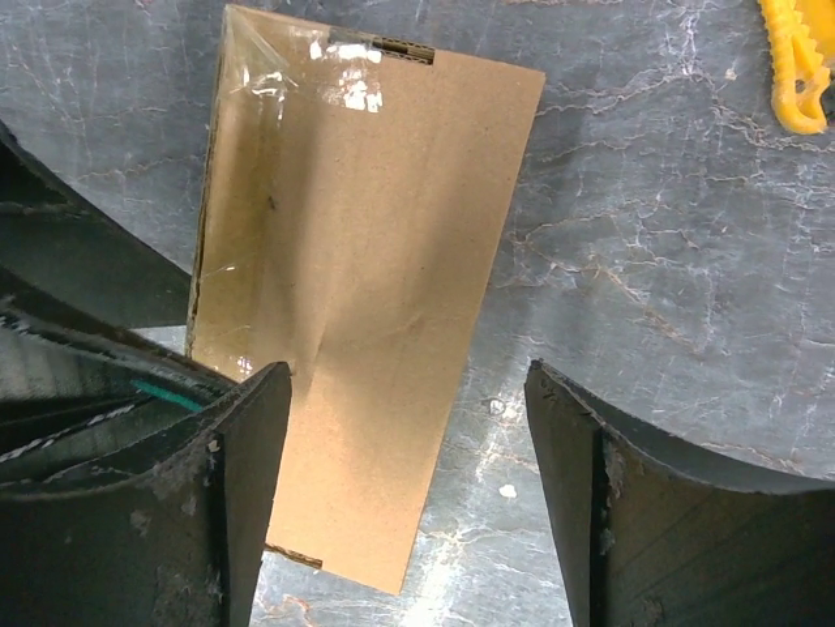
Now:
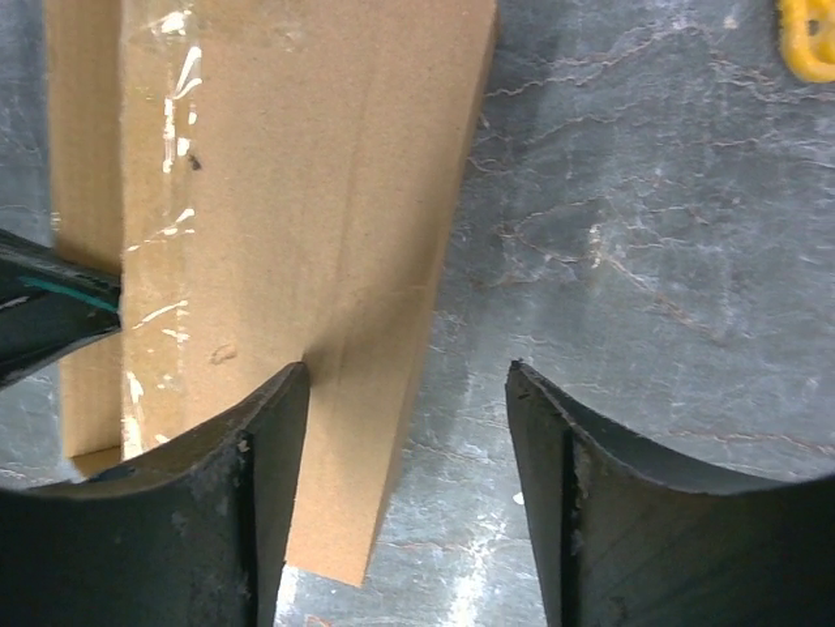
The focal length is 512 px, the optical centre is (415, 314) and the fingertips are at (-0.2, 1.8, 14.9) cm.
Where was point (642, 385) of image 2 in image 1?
[627, 391]
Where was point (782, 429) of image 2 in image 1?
[748, 440]
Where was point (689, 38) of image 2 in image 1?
[694, 84]
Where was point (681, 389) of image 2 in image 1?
[662, 397]
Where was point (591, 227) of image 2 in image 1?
[595, 242]
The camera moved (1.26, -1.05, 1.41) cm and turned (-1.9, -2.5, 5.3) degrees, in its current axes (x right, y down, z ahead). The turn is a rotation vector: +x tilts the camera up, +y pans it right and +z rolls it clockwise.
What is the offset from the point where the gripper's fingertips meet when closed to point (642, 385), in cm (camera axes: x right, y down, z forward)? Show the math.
Same point in image 1: (627, 391)
Lens distortion: small
Without the rotation = (627, 391) rotated by (1.9, 2.5, -5.3) degrees = (658, 354)
Shift in y = 354 − 385 = -31 px
Pixels from centre = 354 − 314 = 40 px
Depth = (focal length × move down − pixels from centre × move ahead) ÷ shift = (512 × (-1.05) − 40 × 1.41) ÷ (-31) = (-537.6 − 56.4) ÷ (-31) = -594 ÷ (-31) = 19.2 cm
Right of the camera = (x − centre x) × depth ÷ focal length = (642 − 415) × 19.2 ÷ 512 = 8.5 cm
Down from the camera = (y − centre y) × depth ÷ focal length = (385 − 314) × 19.2 ÷ 512 = 2.7 cm
Offset = (right, down, depth) − fingertips = (8.5, 2.7, 19.2) − (-0.2, 1.8, 14.9) = (8.7, 0.9, 4.3) cm
Is that point where the fingertips would close? no
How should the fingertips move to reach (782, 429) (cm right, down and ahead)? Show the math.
Same point in image 1: (748, 440)
Lens distortion: small
Without the rotation = (748, 440) rotated by (1.9, 2.5, -5.3) degrees = (788, 393)
Shift in y = 393 − 429 = -36 px
Pixels from centre = 393 − 314 = 79 px
Depth = (focal length × move down − pixels from centre × move ahead) ÷ shift = (512 × (-1.05) − 79 × 1.41) ÷ (-36) = (-537.6 − 111.39) ÷ (-36) = -648.99 ÷ (-36) = 18.0 cm
Right of the camera ≈ 13.1 cm
Down from the camera ≈ 4.1 cm
Offset = (right, down, depth) − fingertips = (13.1, 4.1, 18.0) − (-0.2, 1.8, 14.9) = (13.3, 2.3, 3.1) cm
Is that point where the fingertips would close? no
